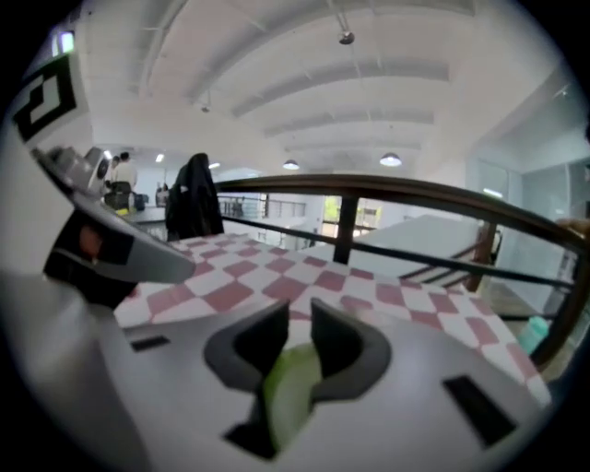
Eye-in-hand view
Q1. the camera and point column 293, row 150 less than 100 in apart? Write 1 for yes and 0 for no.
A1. 0

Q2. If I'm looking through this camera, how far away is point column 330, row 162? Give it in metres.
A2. 5.896 m

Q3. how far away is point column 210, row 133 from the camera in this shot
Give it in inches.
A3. 116.1 in

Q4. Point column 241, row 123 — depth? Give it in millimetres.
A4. 3448 mm

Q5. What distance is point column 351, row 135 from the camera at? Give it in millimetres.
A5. 3799 mm

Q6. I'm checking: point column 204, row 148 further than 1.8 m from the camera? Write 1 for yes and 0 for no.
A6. 1

